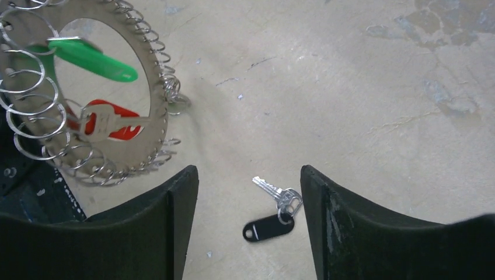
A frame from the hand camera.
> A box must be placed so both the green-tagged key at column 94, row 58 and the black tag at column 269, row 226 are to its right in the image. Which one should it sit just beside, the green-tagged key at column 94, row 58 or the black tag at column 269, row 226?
The green-tagged key.
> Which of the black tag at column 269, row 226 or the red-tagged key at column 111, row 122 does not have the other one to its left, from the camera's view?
The red-tagged key.
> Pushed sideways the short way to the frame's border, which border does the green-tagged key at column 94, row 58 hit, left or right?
Left.
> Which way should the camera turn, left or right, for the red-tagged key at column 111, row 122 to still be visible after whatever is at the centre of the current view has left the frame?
Left.
